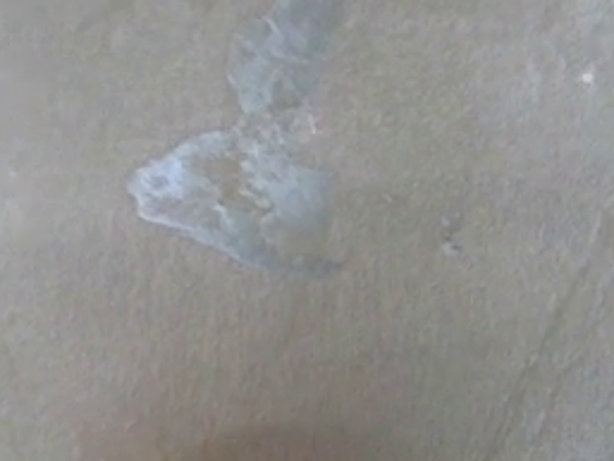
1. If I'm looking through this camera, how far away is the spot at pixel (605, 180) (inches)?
6.3 in
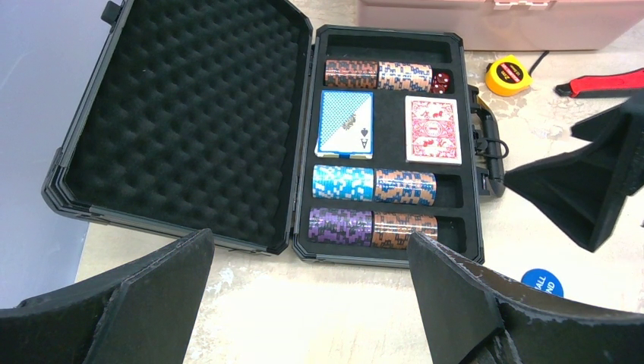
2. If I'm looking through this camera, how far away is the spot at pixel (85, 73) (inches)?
17.7 in
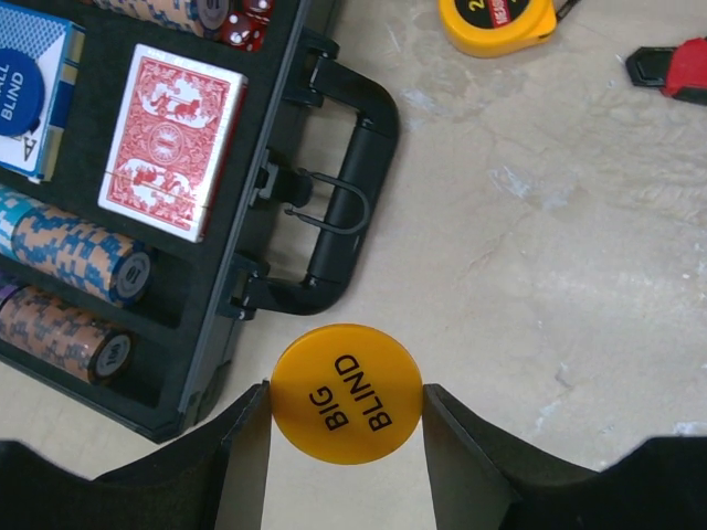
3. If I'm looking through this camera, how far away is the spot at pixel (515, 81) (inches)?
10.5 in
